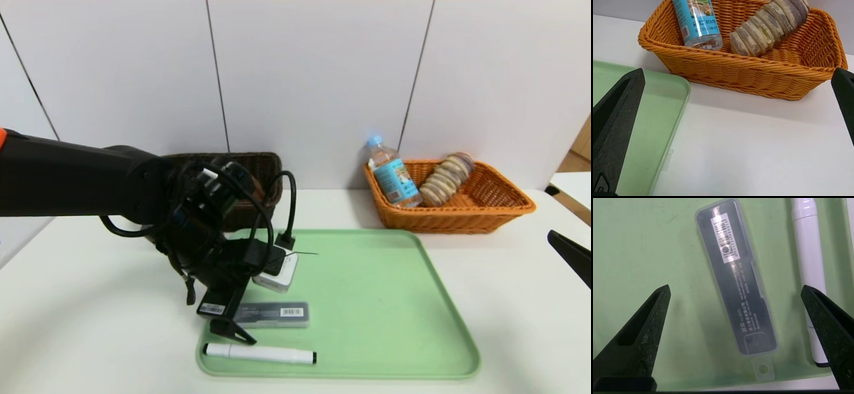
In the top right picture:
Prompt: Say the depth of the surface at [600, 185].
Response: 3.0in.

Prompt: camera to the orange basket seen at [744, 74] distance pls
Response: 13.8in.

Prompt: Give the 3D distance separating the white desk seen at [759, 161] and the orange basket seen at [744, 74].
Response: 4.7in.

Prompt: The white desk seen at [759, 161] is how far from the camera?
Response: 12.7in.

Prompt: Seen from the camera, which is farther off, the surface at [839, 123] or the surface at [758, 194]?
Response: The surface at [839, 123].

